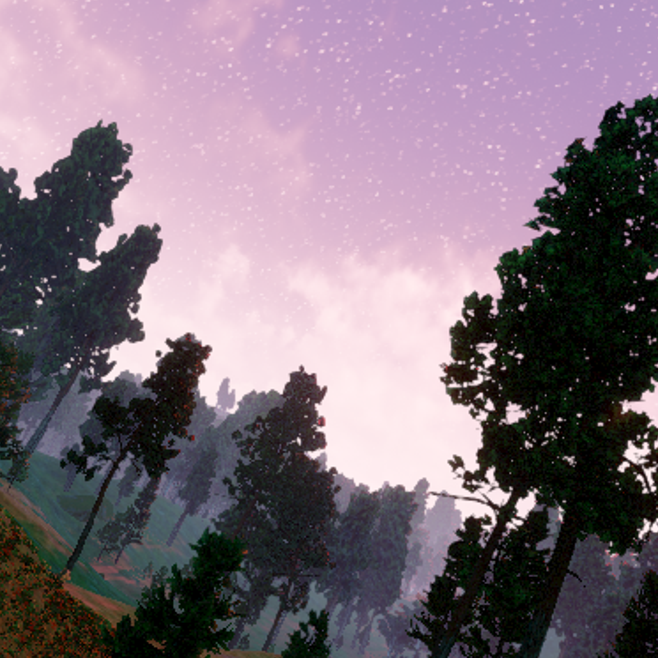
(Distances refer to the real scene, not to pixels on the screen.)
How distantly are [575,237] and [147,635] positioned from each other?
2901 cm

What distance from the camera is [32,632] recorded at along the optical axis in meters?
19.7

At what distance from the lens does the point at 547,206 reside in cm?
3493

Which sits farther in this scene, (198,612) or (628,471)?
(628,471)

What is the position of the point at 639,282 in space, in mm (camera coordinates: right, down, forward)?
(14188, -1956, 26891)

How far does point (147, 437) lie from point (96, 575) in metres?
25.3

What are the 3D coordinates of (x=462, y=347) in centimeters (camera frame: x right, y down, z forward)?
(695, 116, 2996)

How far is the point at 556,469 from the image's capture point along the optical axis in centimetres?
2811

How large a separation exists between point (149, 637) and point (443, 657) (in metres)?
15.4

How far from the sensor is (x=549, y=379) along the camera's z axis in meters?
28.7

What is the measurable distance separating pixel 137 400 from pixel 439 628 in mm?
35191

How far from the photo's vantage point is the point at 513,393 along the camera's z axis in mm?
30821

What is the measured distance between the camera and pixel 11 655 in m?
18.0

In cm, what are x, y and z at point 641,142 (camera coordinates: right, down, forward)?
(2082, -1217, 4021)

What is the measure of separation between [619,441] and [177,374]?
40464 millimetres

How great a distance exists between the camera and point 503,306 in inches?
1343

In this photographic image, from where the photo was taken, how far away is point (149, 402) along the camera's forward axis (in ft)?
176

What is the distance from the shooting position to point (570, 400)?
2709 centimetres

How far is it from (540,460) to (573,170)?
1982 centimetres
